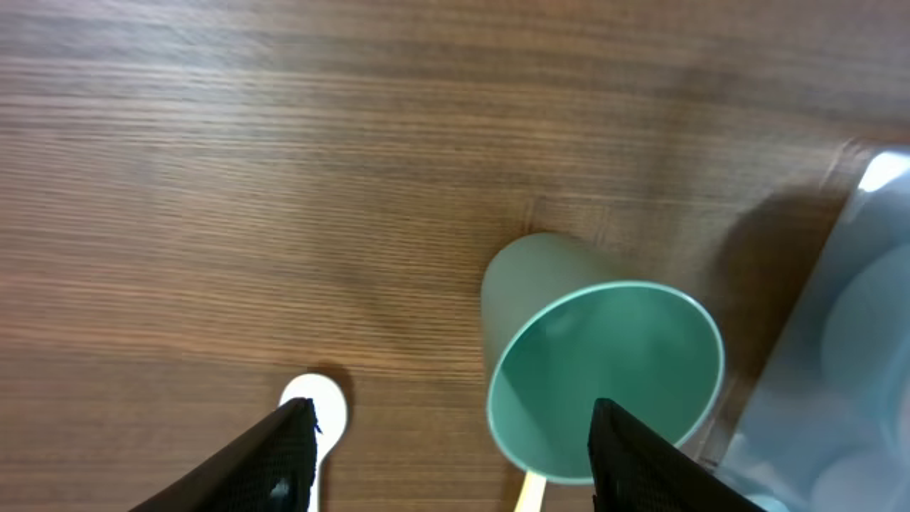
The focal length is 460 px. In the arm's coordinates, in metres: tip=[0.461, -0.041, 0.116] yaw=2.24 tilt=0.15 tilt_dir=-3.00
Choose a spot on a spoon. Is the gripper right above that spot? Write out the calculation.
Spoon: at (310, 386)
Spot straight below the gripper: (433, 242)
Error right in the image ≈ -0.060 m
Error up in the image ≈ -0.070 m
Image right, in the arm's axes = (cos(yaw), sin(yaw)) = (cos(2.24), sin(2.24)) = (-0.620, 0.784)
Image up, in the arm's axes = (-sin(yaw), cos(yaw)) = (-0.784, -0.620)
Move = error right × image right + error up × image up = -0.060 × (-0.620, 0.784) + (-0.070) × (-0.784, -0.620) = (0.092, -0.004) m
New position = tip + move = (0.461, -0.041) + (0.092, -0.004) = (0.553, -0.045) m
Length of the move = √(0.092² + (-0.004)²) = 0.092 m
Lined up (within 0.02 m)? 0.092 ≥ 0.02, so no
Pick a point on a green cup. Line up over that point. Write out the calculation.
Green cup: at (595, 334)
Spot straight below the gripper: (433, 242)
Error right in the image ≈ 0.073 m
Error up in the image ≈ -0.038 m
Image right, in the arm's axes = (cos(yaw), sin(yaw)) = (cos(2.24), sin(2.24)) = (-0.620, 0.784)
Image up, in the arm's axes = (-sin(yaw), cos(yaw)) = (-0.784, -0.620)
Move = error right × image right + error up × image up = 0.073 × (-0.620, 0.784) + (-0.038) × (-0.784, -0.620) = (-0.015, 0.081) m
New position = tip + move = (0.461, -0.041) + (-0.015, 0.081) = (0.446, 0.040) m
Length of the move = √((-0.015)² + 0.081²) = 0.082 m
Lined up already (within 0.02 m)? 0.082 ≥ 0.02, so no
